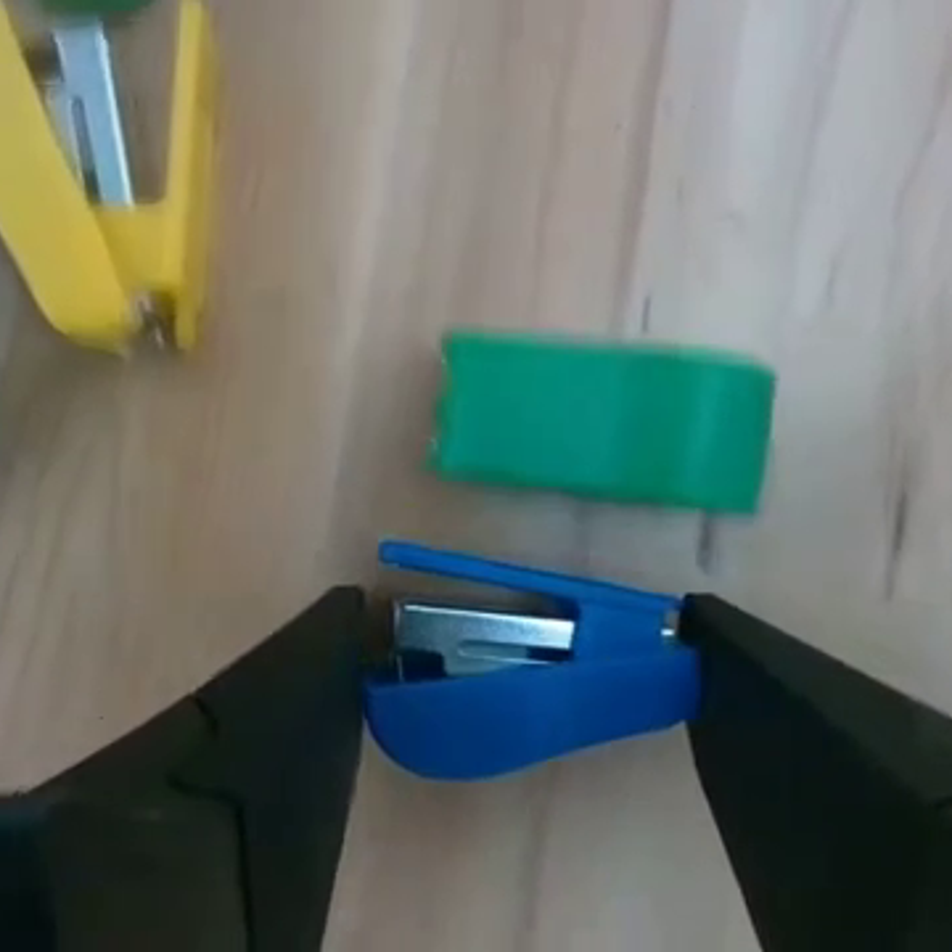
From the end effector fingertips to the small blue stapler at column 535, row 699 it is 1.5 cm.
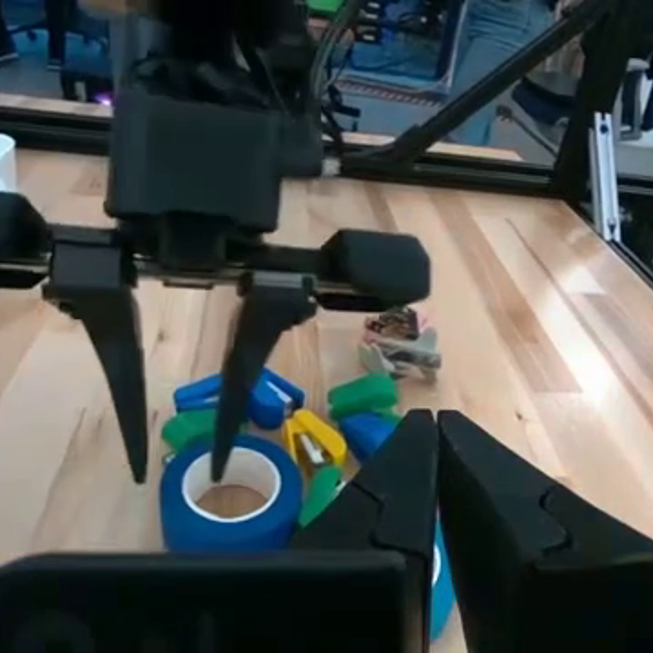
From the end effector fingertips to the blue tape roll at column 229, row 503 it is 19.7 cm.
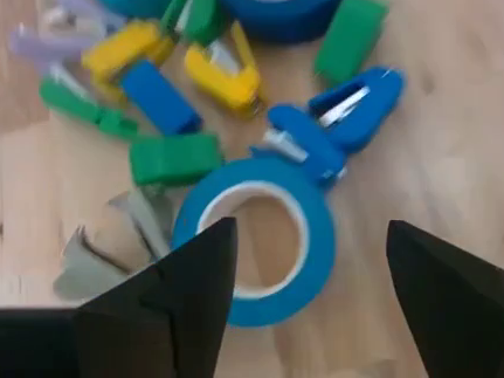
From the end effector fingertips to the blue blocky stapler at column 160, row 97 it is 9.7 cm.
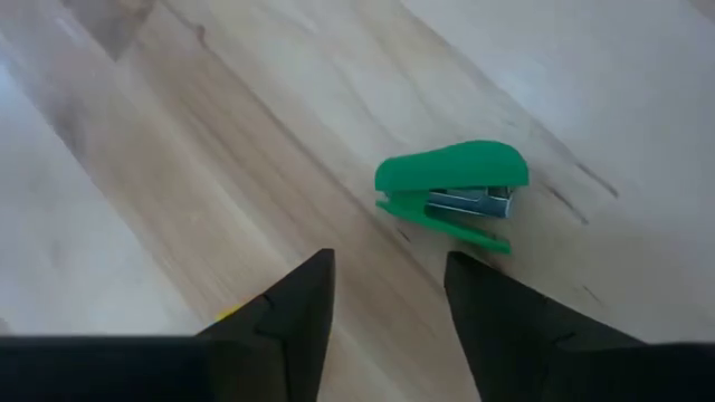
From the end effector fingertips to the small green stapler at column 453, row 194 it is 2.8 cm.
